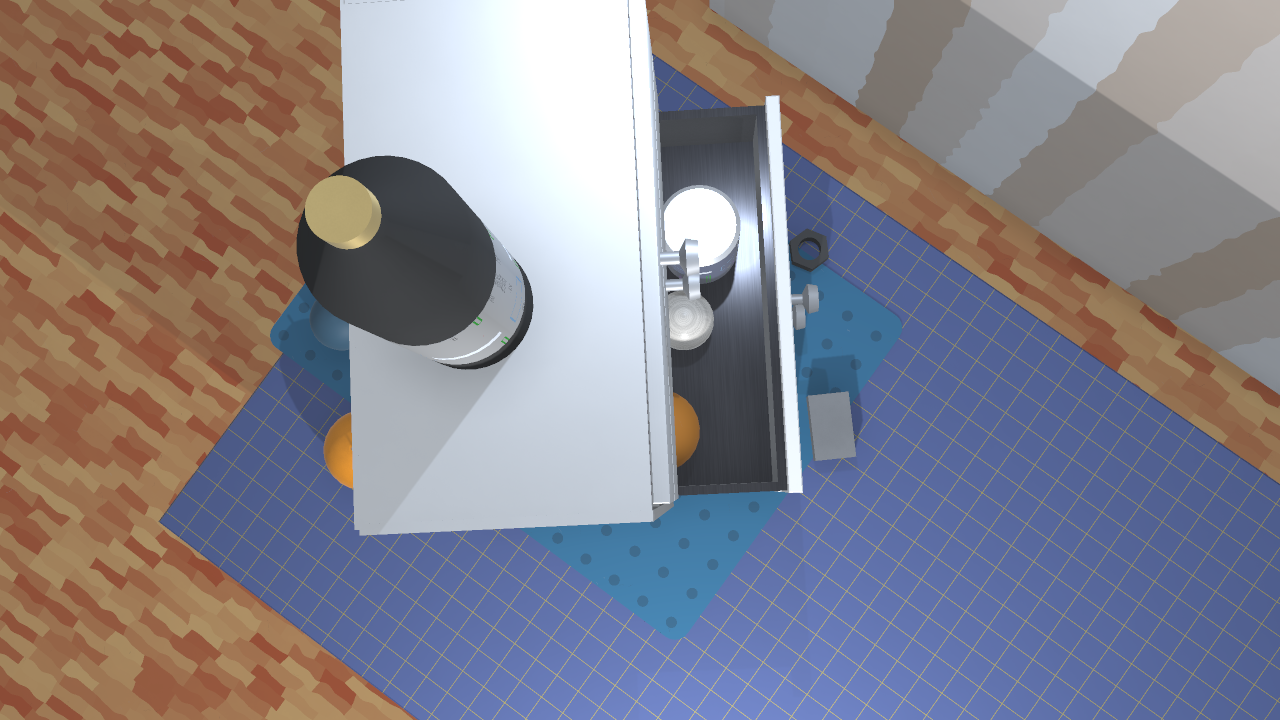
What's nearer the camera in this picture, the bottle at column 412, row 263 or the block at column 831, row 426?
The bottle
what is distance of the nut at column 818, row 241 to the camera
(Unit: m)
1.37 metres
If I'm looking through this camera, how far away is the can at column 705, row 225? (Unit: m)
1.15 metres
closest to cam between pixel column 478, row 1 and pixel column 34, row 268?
Pixel column 478, row 1
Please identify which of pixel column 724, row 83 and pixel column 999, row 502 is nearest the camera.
Pixel column 999, row 502
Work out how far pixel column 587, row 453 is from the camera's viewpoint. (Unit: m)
0.86 metres
